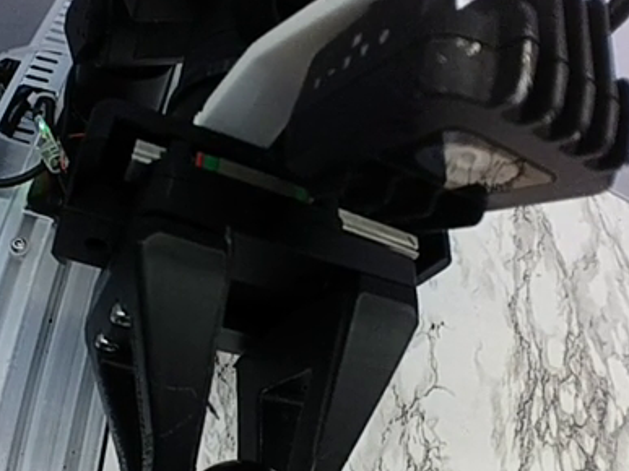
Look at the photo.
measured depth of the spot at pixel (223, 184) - 119 millimetres
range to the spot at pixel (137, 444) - 121 millimetres
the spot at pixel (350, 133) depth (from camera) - 80 millimetres
